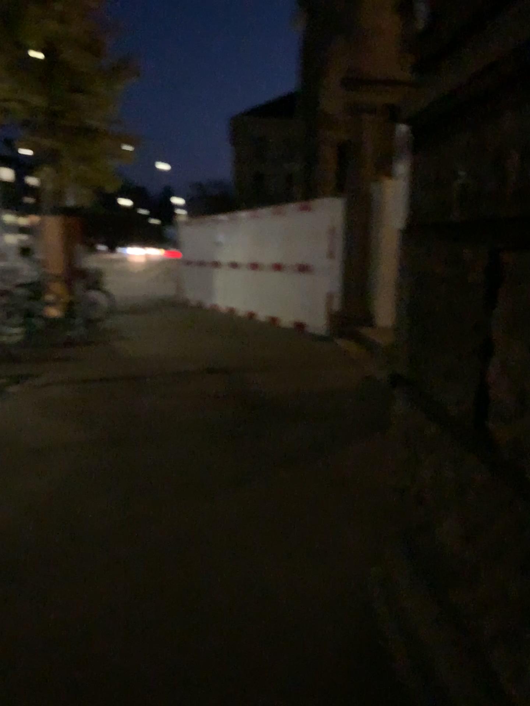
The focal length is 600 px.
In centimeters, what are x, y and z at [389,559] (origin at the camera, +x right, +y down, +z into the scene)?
(47, 81, 226)

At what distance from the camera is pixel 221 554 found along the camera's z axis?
268 centimetres

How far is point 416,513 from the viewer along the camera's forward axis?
1.95 metres

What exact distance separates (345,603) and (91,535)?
1.29 metres

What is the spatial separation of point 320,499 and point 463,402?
6.18ft

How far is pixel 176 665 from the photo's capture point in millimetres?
1974

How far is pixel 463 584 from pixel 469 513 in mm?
192

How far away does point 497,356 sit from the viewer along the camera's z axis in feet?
4.46

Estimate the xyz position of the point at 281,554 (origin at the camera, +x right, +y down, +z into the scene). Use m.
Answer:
(0.08, 0.94, 2.68)

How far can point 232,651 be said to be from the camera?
204 centimetres

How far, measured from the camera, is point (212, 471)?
3.69 metres

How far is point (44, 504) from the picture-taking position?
3223 millimetres

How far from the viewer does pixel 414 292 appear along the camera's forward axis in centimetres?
194

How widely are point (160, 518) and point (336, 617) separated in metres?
1.16

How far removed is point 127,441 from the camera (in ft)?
14.0

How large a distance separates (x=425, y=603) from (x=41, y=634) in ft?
4.44

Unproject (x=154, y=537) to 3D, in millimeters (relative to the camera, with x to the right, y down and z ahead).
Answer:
(-521, 919, 2844)
